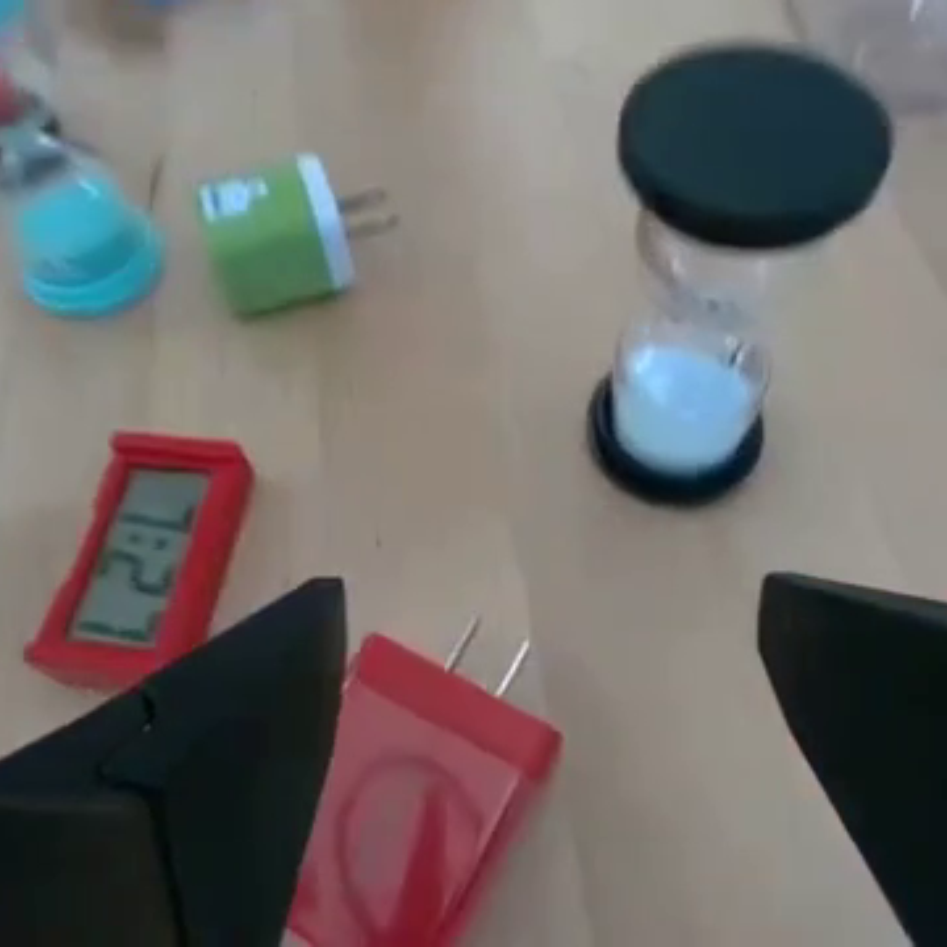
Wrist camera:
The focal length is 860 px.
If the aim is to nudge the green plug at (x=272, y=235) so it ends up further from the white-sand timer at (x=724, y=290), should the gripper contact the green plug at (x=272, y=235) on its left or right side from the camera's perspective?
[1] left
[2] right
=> 2
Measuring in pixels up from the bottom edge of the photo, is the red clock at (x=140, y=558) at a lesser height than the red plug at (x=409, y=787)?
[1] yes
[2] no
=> 2
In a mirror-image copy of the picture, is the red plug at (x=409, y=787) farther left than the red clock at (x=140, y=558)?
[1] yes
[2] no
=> 1
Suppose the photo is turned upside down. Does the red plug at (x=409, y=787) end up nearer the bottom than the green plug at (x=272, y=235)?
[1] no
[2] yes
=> 1
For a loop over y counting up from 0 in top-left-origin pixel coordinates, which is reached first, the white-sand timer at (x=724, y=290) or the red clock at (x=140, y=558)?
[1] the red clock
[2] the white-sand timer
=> 2
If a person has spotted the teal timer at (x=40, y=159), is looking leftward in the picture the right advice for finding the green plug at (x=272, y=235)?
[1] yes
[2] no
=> 2
